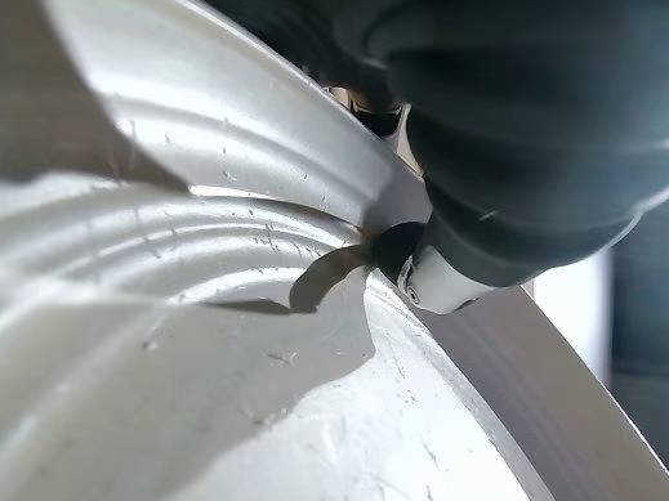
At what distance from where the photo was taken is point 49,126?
0.234ft

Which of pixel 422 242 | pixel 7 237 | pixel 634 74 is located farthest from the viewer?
pixel 422 242

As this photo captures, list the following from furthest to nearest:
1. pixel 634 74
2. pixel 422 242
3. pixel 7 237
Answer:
pixel 422 242 → pixel 7 237 → pixel 634 74

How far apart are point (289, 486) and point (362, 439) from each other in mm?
23

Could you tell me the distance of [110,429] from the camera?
60mm

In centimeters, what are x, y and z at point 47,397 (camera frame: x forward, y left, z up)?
(5.8, 4.3, -2.2)

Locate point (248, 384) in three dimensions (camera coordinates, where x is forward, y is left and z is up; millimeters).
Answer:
(79, 18, -27)

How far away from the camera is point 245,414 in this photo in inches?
2.91

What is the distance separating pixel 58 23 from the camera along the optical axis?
0.237 feet

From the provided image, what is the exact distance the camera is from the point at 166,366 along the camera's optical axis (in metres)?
0.073

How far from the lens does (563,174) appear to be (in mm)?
48

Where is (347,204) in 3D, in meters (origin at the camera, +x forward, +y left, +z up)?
(0.108, -0.003, 0.012)

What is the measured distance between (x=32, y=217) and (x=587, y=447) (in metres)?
0.159

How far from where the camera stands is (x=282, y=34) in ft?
0.324

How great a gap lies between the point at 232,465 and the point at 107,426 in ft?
0.068

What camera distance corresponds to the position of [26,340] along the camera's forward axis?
61mm

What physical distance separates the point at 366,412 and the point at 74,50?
92 mm

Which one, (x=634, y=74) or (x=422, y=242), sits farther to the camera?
(x=422, y=242)

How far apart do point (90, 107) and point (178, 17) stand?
0.025 meters

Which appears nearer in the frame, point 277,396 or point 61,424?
point 61,424

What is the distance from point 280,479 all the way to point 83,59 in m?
0.083

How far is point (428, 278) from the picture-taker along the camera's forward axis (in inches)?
3.62

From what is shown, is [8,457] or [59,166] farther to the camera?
[59,166]
